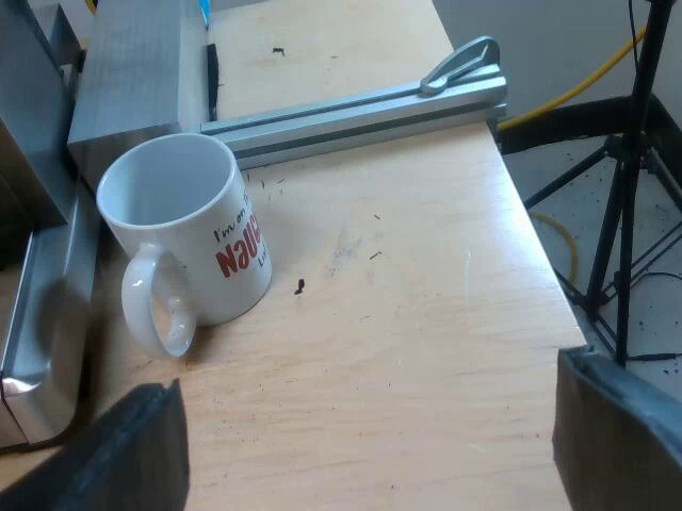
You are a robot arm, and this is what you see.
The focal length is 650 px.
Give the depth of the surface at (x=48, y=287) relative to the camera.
38.8 cm.
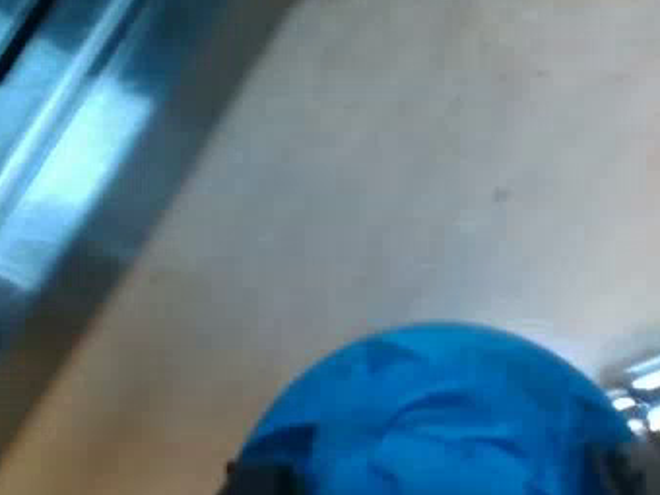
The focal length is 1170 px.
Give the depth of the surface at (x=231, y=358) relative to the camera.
29.0 cm.
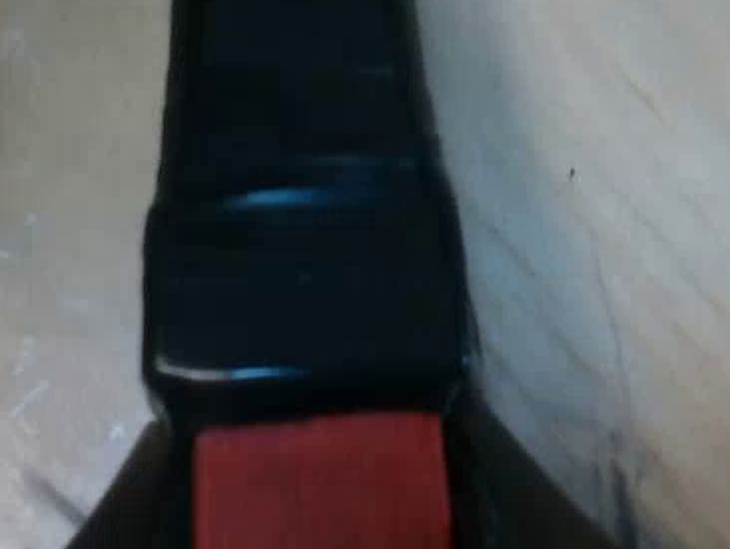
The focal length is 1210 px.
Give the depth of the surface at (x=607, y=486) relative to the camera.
12.9 cm.
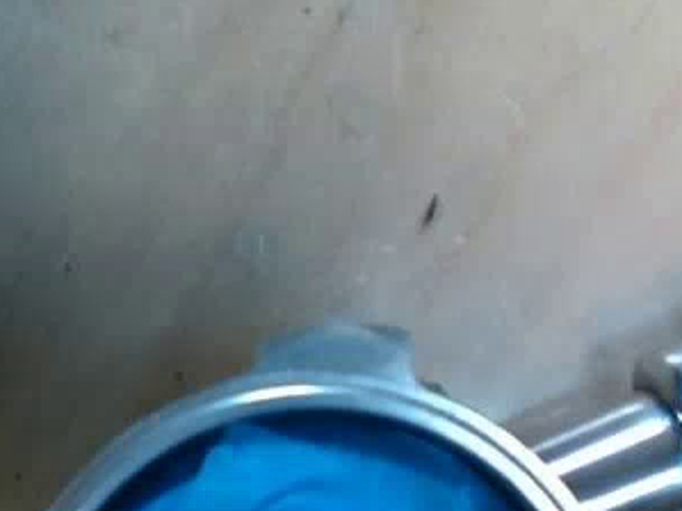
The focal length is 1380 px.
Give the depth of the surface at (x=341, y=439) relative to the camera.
12.3 cm.
